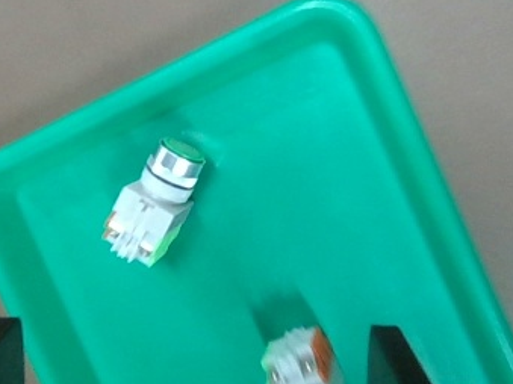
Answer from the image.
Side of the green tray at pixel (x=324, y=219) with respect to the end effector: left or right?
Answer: right
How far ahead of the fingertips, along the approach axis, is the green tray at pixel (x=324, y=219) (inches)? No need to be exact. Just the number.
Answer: 6
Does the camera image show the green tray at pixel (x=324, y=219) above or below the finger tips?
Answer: above
